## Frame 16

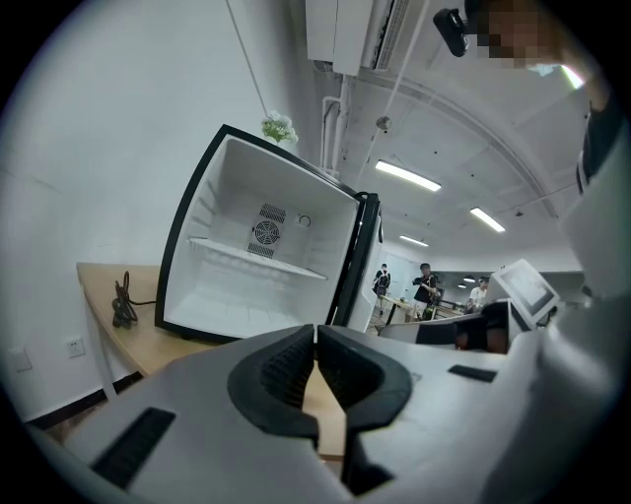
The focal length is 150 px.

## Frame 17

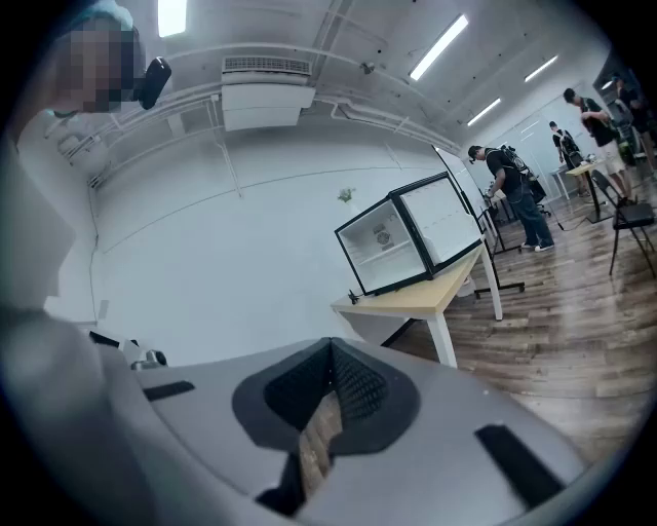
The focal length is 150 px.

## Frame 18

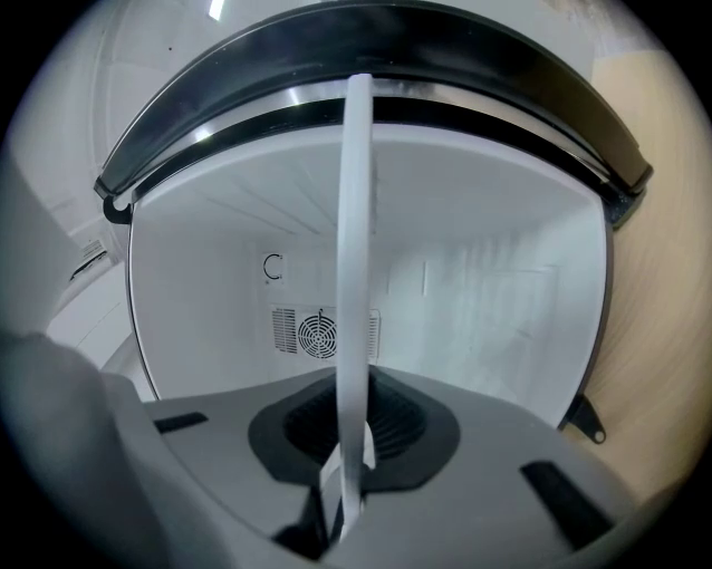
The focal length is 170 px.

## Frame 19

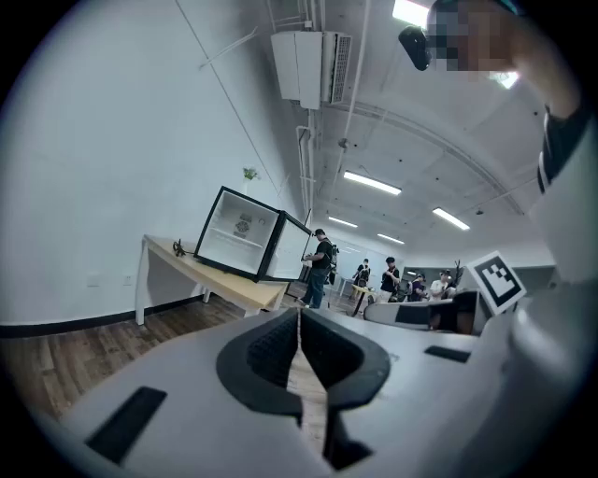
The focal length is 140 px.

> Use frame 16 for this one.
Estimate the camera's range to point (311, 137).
From where the picture was taken, point (311, 137) is about 259.1 centimetres away.
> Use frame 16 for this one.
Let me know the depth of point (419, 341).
Judging by eye, point (419, 341) is 11.4 centimetres from the camera.
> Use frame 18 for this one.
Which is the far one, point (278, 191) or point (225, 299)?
Of point (278, 191) and point (225, 299), the one with the larger depth is point (225, 299).
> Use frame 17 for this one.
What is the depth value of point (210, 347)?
Seen from the camera, point (210, 347) lies at a depth of 101.0 centimetres.
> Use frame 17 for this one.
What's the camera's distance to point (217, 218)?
The estimated depth of point (217, 218) from the camera is 127.0 centimetres.
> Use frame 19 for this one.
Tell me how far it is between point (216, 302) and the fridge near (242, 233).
The estimated distance from the fridge near (242, 233) to point (216, 302) is 137.8 centimetres.
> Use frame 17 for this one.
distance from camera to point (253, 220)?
The z-distance from the camera to point (253, 220) is 140.0 centimetres.
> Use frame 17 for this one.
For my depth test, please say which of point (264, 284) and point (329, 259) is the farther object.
When point (264, 284) and point (329, 259) are compared by camera distance, the farther is point (329, 259).
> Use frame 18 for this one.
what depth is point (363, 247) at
The distance between the lens and point (363, 247) is 7.0 centimetres.
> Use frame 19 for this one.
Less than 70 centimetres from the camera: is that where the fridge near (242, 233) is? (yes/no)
no
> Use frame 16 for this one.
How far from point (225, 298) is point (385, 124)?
The actual distance between point (385, 124) and point (225, 298) is close to 246.3 centimetres.
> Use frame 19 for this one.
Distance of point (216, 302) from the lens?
The z-distance from the camera to point (216, 302) is 171.5 centimetres.
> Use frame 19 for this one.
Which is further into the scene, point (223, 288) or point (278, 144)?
Between point (223, 288) and point (278, 144), the one lying at greater depth is point (278, 144).
